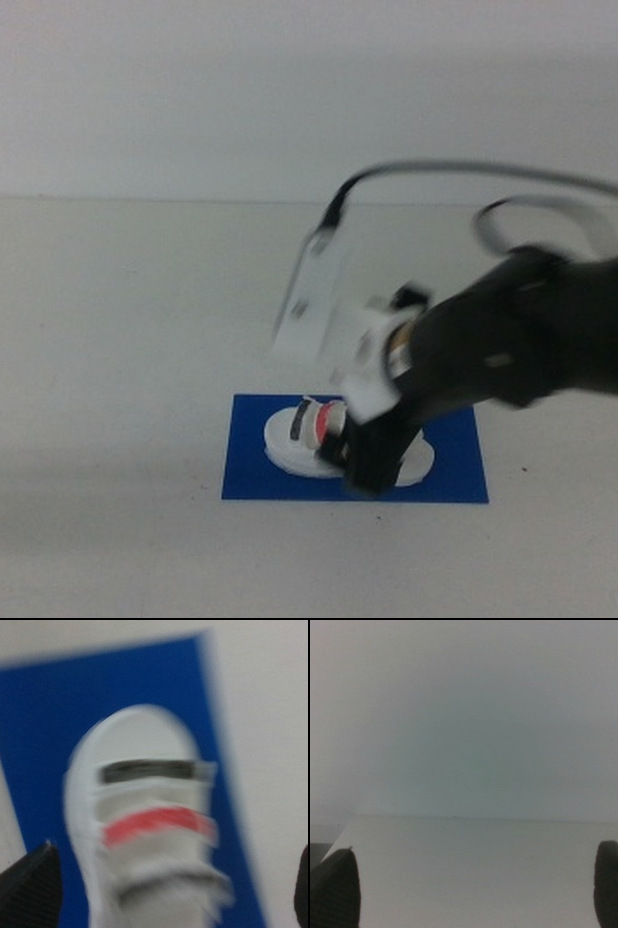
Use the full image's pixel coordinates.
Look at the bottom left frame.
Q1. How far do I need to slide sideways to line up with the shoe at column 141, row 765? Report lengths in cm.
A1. It's 1.3 centimetres left.

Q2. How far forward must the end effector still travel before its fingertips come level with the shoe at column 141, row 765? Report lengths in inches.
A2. I'd say 2.1 inches.

